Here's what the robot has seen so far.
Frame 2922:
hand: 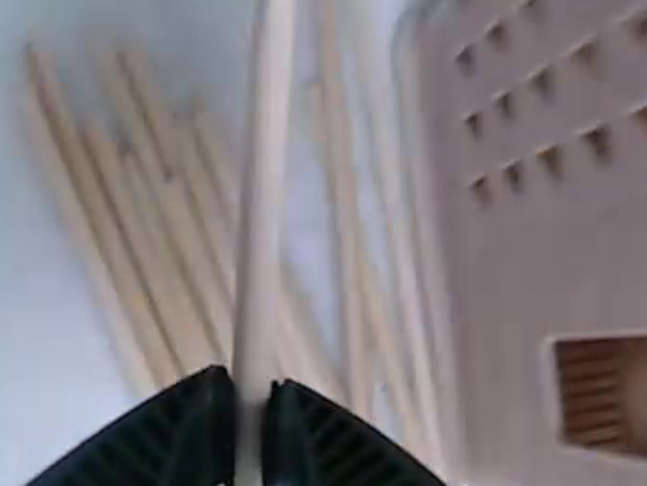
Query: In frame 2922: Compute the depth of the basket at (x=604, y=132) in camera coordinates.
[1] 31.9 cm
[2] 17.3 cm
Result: [2] 17.3 cm
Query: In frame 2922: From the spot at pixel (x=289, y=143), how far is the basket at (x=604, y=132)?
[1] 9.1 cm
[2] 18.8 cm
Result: [1] 9.1 cm
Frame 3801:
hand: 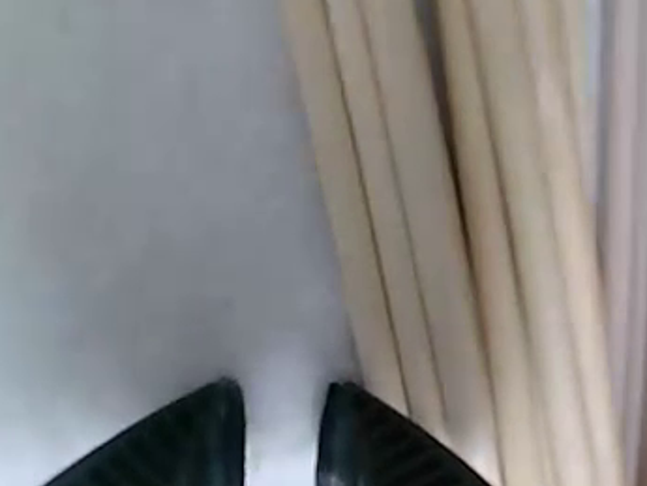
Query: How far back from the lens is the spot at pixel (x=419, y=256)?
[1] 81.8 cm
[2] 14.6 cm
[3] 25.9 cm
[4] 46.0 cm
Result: [2] 14.6 cm
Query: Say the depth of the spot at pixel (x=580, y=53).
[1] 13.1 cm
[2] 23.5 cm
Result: [1] 13.1 cm
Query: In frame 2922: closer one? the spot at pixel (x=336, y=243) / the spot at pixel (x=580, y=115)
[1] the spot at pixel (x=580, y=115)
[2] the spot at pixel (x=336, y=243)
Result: [1] the spot at pixel (x=580, y=115)
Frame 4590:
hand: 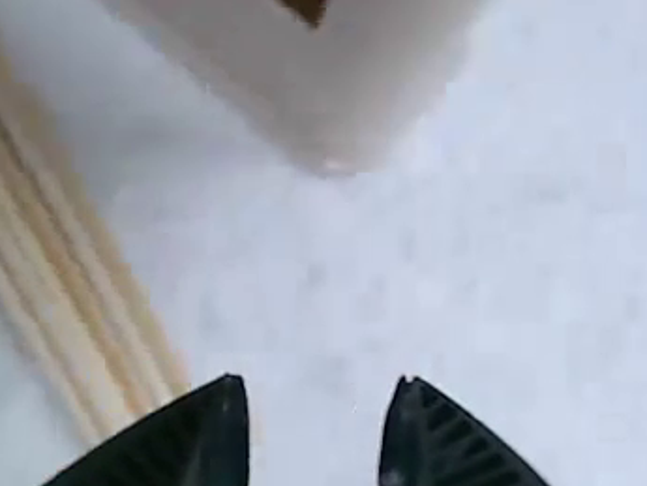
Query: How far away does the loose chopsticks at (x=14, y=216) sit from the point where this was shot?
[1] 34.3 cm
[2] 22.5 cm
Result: [2] 22.5 cm
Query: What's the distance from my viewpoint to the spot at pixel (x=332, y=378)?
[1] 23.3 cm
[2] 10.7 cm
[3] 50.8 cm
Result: [1] 23.3 cm
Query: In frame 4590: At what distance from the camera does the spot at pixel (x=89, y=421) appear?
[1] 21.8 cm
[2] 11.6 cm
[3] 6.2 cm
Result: [1] 21.8 cm
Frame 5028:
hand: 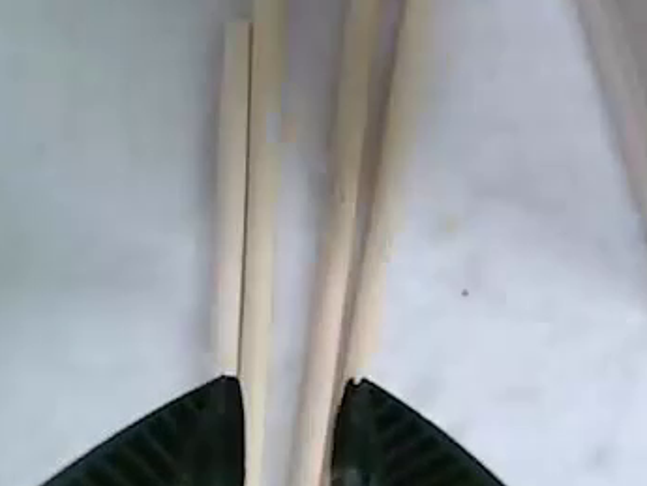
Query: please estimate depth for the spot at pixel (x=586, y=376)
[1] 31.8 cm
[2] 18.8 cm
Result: [2] 18.8 cm
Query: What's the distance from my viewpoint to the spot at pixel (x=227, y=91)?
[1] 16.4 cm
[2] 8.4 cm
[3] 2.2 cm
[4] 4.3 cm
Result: [1] 16.4 cm
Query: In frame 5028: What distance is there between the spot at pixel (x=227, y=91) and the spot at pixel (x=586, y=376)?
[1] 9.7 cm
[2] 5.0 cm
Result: [1] 9.7 cm
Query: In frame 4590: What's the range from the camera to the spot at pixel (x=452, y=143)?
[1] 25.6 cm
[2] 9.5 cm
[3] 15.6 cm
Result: [1] 25.6 cm
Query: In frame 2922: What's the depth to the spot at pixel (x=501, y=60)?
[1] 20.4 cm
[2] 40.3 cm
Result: [1] 20.4 cm
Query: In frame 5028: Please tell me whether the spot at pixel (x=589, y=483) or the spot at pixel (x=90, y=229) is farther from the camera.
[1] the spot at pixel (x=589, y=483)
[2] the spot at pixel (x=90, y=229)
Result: [1] the spot at pixel (x=589, y=483)
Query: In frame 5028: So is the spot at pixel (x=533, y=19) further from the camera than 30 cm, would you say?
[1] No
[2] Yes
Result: [1] No
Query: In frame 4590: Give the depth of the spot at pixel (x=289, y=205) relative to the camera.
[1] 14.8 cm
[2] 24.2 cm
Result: [2] 24.2 cm
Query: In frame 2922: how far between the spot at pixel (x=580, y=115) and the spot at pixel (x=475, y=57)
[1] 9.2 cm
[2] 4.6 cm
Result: [2] 4.6 cm
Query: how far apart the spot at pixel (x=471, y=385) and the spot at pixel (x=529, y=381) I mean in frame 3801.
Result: 0.9 cm
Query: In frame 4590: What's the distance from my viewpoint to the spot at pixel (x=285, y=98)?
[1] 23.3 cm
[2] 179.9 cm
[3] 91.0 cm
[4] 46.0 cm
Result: [1] 23.3 cm
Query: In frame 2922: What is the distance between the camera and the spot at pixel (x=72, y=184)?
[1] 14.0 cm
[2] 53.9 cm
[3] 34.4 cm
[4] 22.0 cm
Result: [4] 22.0 cm
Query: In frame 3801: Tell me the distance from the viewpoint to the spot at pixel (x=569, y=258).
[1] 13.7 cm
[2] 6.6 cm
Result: [1] 13.7 cm
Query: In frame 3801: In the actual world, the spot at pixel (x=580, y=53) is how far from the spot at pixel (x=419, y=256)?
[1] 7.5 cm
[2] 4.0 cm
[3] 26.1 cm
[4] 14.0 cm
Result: [2] 4.0 cm
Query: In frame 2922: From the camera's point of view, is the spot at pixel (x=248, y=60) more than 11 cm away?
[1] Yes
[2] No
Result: [1] Yes
